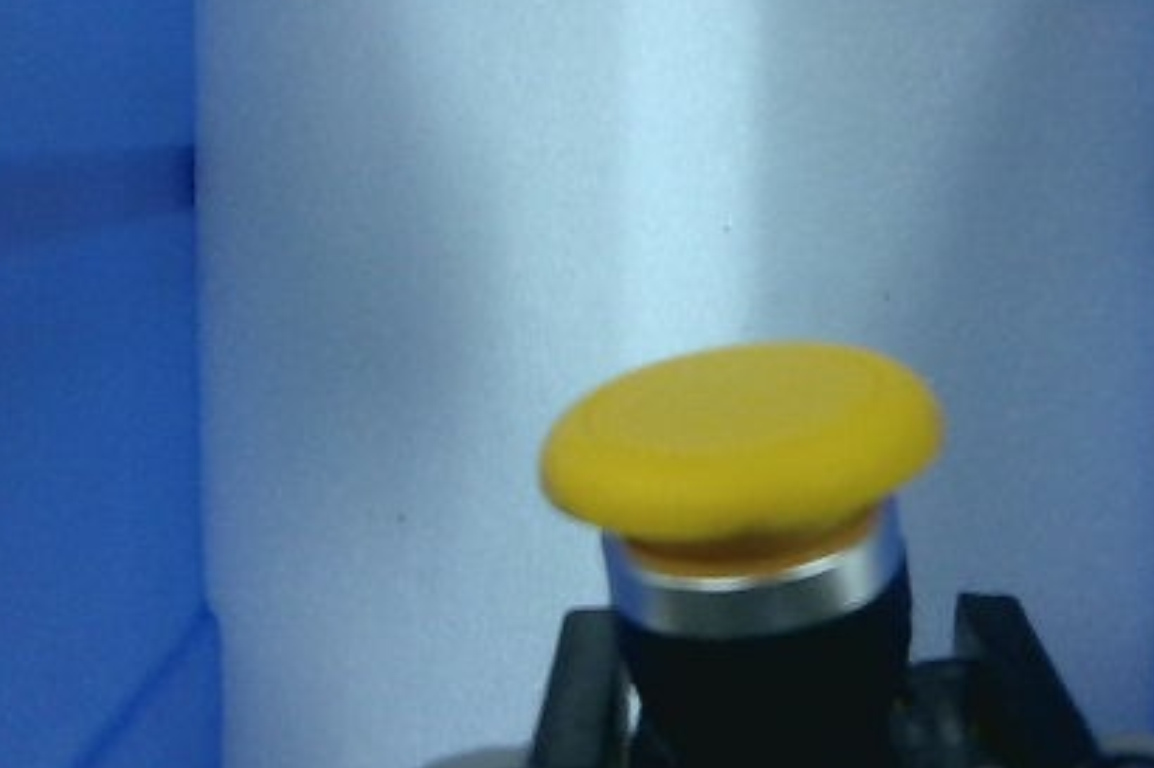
max dimension of the yellow button at pixel <733, 451> (cm)	4
